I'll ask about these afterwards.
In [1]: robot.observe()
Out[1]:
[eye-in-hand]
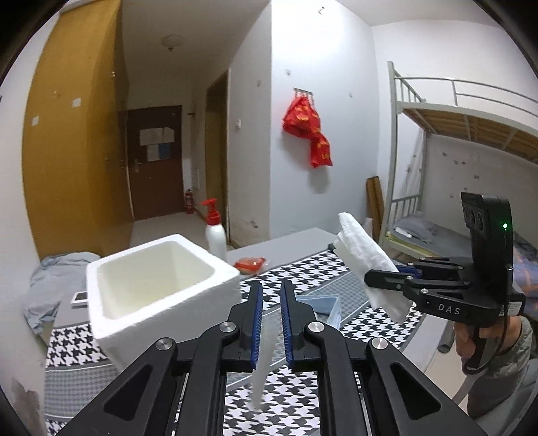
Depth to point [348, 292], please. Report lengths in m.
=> 0.44
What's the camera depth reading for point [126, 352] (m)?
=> 0.13
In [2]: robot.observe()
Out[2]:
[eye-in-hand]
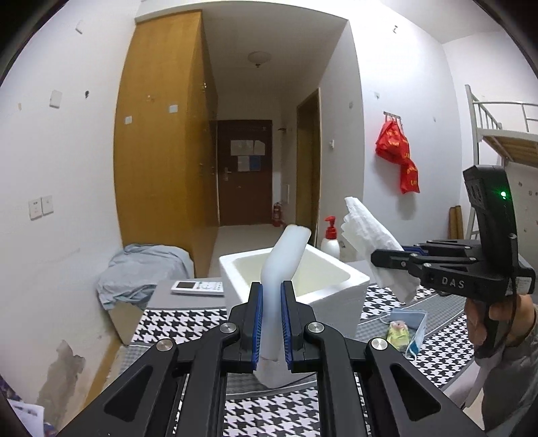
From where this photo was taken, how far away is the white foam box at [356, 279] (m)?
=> 0.26
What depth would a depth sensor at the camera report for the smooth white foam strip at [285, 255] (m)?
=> 0.14
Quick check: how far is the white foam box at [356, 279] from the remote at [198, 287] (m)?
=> 0.40
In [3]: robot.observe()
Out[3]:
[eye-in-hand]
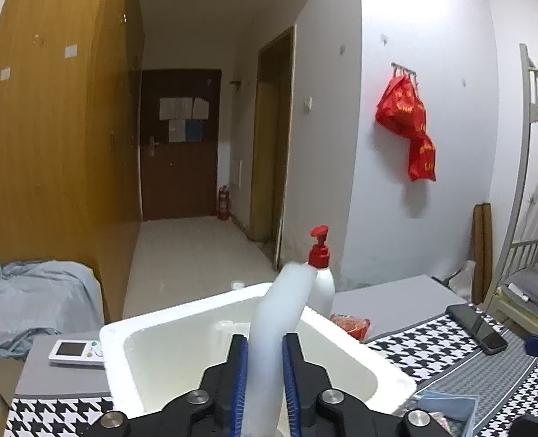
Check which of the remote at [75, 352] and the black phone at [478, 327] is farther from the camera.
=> black phone
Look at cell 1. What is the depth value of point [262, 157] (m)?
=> 1.53
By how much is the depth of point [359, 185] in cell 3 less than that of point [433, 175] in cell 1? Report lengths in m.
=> 0.24
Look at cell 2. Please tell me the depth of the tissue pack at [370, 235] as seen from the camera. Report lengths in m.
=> 0.21
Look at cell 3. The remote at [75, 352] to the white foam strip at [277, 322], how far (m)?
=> 0.39
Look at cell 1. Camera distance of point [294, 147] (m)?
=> 1.52
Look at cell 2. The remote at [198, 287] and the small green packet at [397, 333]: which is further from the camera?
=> remote
